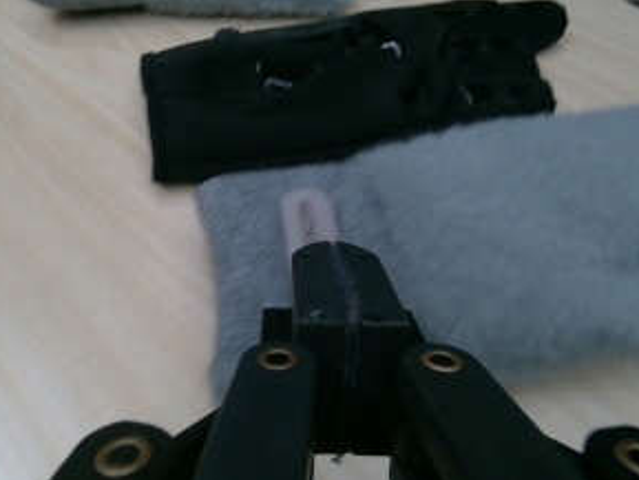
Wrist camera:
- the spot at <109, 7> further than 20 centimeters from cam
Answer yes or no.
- Yes.
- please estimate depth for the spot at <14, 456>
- Its depth is about 13.8 centimeters.
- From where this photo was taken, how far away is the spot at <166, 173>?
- I'd say 18.8 centimeters.
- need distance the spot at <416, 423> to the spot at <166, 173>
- ~15.3 centimeters
